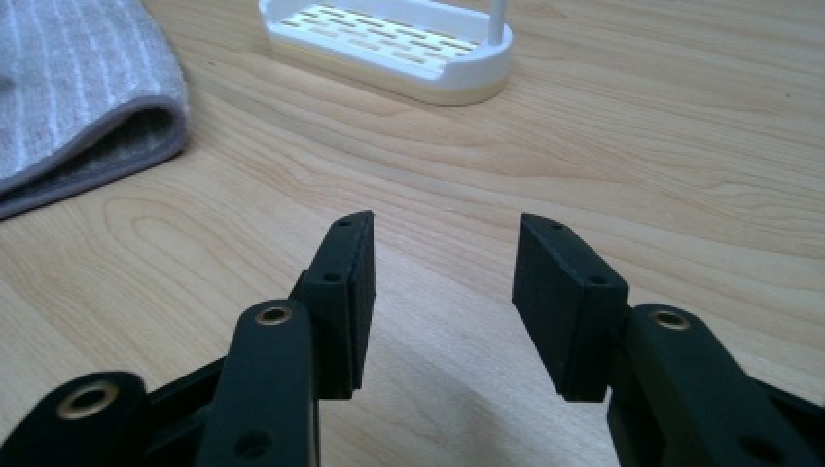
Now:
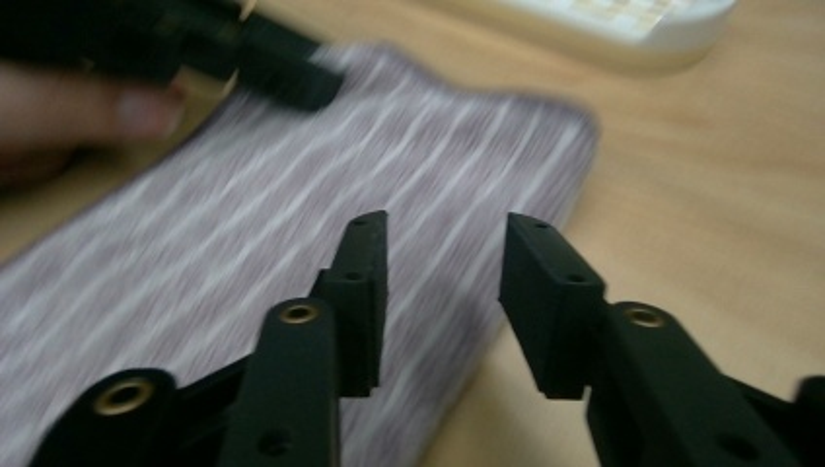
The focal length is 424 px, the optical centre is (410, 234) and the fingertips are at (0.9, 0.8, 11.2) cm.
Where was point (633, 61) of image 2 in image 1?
[436, 95]
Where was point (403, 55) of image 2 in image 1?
[251, 99]
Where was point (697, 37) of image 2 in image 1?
[482, 75]
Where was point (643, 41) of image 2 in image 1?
[438, 79]
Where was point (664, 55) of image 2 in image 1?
[458, 89]
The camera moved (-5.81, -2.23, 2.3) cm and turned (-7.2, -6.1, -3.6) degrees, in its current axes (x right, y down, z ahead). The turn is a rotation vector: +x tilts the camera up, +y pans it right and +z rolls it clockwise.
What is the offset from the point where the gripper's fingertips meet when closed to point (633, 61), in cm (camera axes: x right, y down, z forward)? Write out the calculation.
Match in image 1: (436, 95)
Lens distortion: small
Corrected for the turn = (436, 95) rotated by (7.2, 6.1, 3.6) degrees = (495, 34)
Disparity in x = 495 − 633 = -138 px
Pixels from centre = 495 − 410 = 85 px
Depth = (focal length × move right − pixels from centre × move ahead) ÷ disparity = (424 × (-5.81) − 85 × 2.3) ÷ (-138) = (-2463.44 − 195.5) ÷ (-138) = -2658.94 ÷ (-138) = 19.3 cm
Right of the camera = (x − centre x) × depth ÷ focal length = (633 − 410) × 19.3 ÷ 424 = 10.2 cm
Down from the camera = (y − centre y) × depth ÷ focal length = (61 − 234) × 19.3 ÷ 424 = -7.9 cm
Offset = (right, down, depth) − fingertips = (10.2, -7.9, 19.3) − (0.9, 0.8, 11.2) = (9.3, -8.7, 8.1) cm
Would closing now pinch that exact spot? no
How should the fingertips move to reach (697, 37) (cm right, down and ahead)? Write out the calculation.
Match in image 1: (482, 75)
Lens distortion: small
Corrected for the turn = (482, 75) rotated by (7.2, 6.1, 3.6) degrees = (548, 12)
Disparity in x = 548 − 697 = -149 px
Pixels from centre = 548 − 410 = 138 px
Depth = (focal length × move right − pixels from centre × move ahead) ÷ disparity = (424 × (-5.81) − 138 × 2.3) ÷ (-149) = (-2463.44 − 317.4) ÷ (-149) = -2780.84 ÷ (-149) = 18.7 cm
Right of the camera ≈ 12.8 cm
Down from the camera ≈ -8.8 cm
Offset = (right, down, depth) − fingertips = (12.8, -8.8, 18.7) − (0.9, 0.8, 11.2) = (11.9, -9.6, 7.5) cm
Would closing now pinch that exact spot? no
